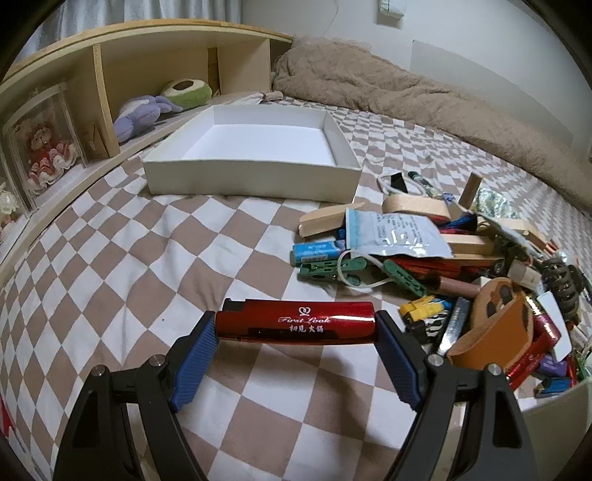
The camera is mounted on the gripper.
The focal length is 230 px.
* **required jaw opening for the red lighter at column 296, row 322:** 2 cm.
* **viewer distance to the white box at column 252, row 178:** 24 cm.
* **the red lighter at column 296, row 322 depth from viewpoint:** 10 cm.
